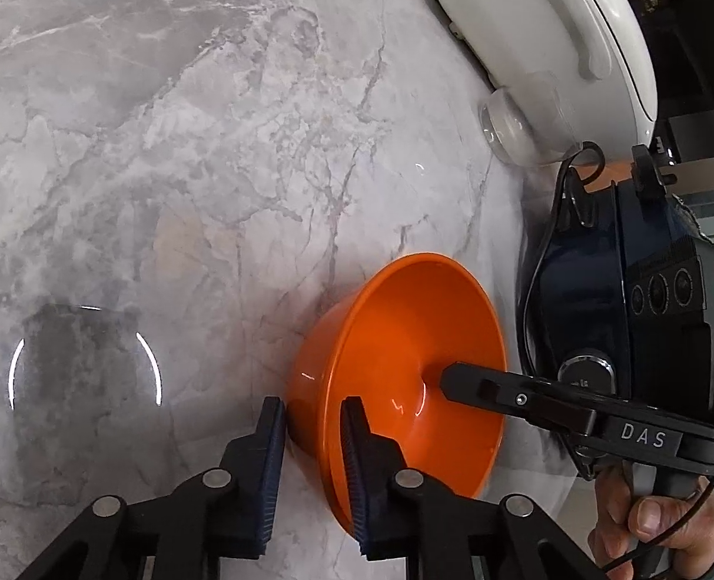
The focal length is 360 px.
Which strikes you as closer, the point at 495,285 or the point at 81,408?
the point at 81,408

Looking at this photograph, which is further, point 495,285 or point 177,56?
point 495,285

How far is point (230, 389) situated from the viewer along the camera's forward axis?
12.9 centimetres

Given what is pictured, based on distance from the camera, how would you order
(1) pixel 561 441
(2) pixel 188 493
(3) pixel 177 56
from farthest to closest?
(1) pixel 561 441, (3) pixel 177 56, (2) pixel 188 493

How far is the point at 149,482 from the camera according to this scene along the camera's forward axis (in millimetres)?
103

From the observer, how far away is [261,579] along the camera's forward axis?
123 mm

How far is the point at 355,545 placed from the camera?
15.8 cm

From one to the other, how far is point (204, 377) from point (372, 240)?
0.339 feet

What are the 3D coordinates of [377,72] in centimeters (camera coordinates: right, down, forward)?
(1.7, -13.9, 20.4)

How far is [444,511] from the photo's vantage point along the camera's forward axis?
6.5 centimetres

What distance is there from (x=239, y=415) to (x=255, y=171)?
10.0 cm

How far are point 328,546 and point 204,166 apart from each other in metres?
0.184

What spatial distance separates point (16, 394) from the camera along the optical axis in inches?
3.03

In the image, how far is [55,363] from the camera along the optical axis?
0.089m

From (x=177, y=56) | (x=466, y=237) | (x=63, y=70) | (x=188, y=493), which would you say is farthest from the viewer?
(x=466, y=237)

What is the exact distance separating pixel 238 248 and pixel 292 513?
0.385ft

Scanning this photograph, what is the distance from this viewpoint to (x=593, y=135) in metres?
0.315

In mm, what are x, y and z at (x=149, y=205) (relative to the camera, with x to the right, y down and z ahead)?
(-74, -33, 116)

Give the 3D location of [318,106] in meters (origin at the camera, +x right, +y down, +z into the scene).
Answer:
(-0.017, -0.094, 0.170)

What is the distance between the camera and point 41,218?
8.9 centimetres

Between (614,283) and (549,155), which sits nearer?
(614,283)

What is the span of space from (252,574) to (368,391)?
0.104m

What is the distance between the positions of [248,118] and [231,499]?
0.147 m
